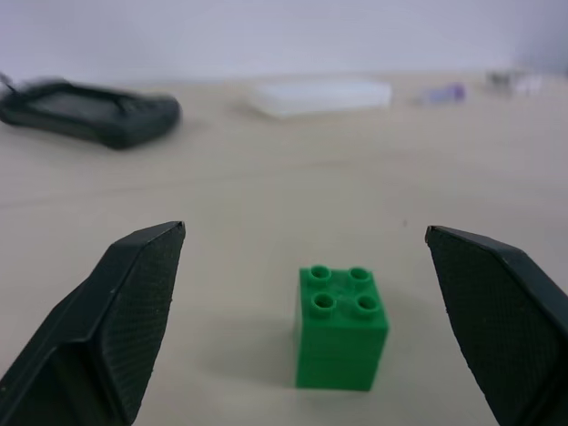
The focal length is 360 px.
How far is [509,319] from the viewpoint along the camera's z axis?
0.067 metres

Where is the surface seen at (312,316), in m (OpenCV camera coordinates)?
(0.010, 0.038, 0.130)

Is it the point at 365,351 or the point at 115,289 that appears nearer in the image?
the point at 115,289

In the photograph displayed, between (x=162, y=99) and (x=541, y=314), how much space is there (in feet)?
1.359

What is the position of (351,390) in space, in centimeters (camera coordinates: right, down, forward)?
(2.7, 7.1, 14.1)

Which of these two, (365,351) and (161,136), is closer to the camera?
(365,351)

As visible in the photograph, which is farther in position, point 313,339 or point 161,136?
point 161,136

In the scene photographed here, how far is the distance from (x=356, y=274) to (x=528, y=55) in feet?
3.057

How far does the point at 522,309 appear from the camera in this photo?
2.53 inches

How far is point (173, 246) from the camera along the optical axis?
92mm

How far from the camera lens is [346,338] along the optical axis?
12.9cm

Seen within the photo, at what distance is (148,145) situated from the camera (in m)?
0.366

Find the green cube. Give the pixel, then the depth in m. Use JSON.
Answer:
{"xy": [341, 327], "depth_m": 0.126}

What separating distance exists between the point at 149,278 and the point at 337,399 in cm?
10.0

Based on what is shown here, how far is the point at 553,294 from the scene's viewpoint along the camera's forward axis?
0.207 feet

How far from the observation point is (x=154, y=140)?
1.231 ft

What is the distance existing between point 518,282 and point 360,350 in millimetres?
77

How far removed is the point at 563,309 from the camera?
0.198ft
